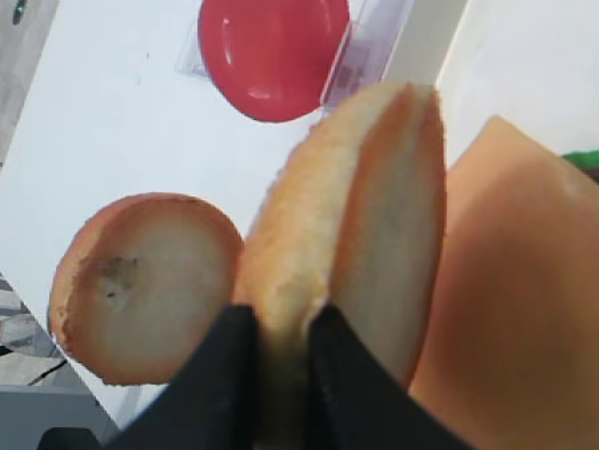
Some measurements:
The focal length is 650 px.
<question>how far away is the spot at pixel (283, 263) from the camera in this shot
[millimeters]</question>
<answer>approximately 111 millimeters</answer>
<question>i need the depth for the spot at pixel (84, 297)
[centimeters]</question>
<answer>approximately 27.8 centimeters</answer>
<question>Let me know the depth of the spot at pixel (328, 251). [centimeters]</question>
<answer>approximately 11.1 centimeters</answer>
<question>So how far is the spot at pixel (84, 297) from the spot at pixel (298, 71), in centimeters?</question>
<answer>approximately 13.8 centimeters</answer>
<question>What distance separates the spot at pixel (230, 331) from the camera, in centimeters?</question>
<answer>approximately 10.5 centimeters</answer>
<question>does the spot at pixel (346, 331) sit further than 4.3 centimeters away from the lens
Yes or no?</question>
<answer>yes</answer>
